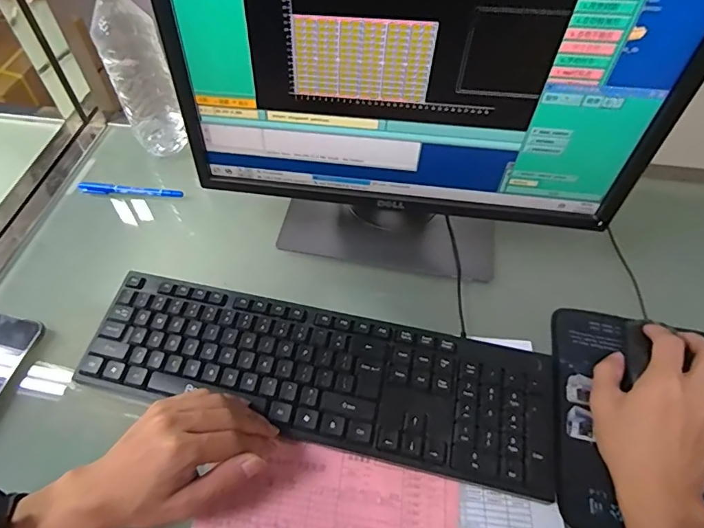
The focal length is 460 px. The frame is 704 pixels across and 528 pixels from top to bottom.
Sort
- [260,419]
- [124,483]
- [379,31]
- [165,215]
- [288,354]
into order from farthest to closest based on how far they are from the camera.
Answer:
[165,215]
[288,354]
[260,419]
[379,31]
[124,483]

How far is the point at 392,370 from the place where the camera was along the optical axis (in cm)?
42.3

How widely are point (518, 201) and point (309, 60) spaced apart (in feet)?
0.756

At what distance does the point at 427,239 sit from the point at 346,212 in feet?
0.322

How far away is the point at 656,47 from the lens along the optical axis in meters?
0.333

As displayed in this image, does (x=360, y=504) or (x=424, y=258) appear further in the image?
(x=424, y=258)

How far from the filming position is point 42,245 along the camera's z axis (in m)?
0.535

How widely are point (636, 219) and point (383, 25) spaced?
430mm

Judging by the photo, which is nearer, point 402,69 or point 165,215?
point 402,69

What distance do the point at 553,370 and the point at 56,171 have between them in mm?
663

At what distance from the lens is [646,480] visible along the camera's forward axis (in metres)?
0.359

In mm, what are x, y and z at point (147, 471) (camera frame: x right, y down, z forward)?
(-142, 144, 306)

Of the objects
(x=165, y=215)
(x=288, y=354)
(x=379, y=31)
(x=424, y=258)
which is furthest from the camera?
(x=165, y=215)

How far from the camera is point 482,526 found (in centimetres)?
37.6

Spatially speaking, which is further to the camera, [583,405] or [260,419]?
[583,405]

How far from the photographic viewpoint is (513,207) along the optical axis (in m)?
0.450

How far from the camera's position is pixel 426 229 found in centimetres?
53.9

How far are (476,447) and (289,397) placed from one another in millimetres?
162

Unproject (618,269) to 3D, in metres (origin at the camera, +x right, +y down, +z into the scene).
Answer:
(0.295, 0.006, 0.539)

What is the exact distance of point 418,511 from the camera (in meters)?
0.379

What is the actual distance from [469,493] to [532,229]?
30.6 centimetres

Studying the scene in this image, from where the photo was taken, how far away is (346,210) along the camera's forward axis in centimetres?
54.4

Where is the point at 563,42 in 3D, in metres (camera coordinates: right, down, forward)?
(0.147, -0.156, 0.337)
